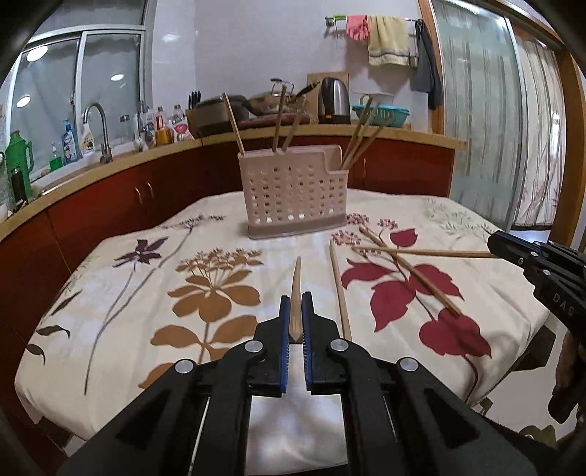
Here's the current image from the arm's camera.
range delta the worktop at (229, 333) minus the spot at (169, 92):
-94 centimetres
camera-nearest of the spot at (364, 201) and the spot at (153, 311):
The spot at (153, 311)
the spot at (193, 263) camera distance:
33 centimetres
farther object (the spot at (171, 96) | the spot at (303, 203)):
The spot at (171, 96)
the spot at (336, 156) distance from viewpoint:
40 centimetres
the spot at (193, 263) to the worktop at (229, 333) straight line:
16 centimetres
